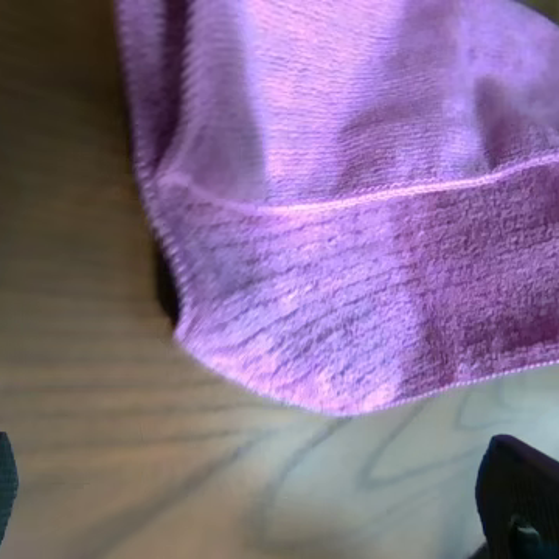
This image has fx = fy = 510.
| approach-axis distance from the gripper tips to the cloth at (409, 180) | 115 mm |
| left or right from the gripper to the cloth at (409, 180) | Right |
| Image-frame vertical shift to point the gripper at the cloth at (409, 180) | Up |
